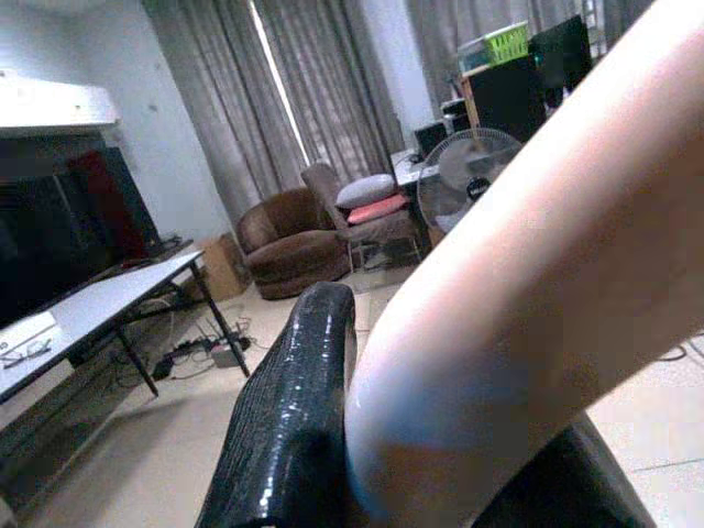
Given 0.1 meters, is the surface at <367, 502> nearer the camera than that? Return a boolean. True
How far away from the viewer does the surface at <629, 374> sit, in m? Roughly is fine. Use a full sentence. The surface at <629, 374> sits 0.07 meters from the camera.
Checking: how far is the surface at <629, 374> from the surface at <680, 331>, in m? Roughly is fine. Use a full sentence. The distance from the surface at <629, 374> to the surface at <680, 331> is 0.01 meters.
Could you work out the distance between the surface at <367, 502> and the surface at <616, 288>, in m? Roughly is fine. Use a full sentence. Between the surface at <367, 502> and the surface at <616, 288>, the distance is 0.04 meters.
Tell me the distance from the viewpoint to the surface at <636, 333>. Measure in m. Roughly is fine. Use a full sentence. Measured from the camera, the surface at <636, 333> is 0.06 meters away.
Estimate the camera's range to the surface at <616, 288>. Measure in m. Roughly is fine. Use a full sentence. The surface at <616, 288> has a depth from the camera of 0.06 meters.
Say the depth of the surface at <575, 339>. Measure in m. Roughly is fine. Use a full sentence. Along the camera's viewing axis, the surface at <575, 339> is 0.06 meters out.
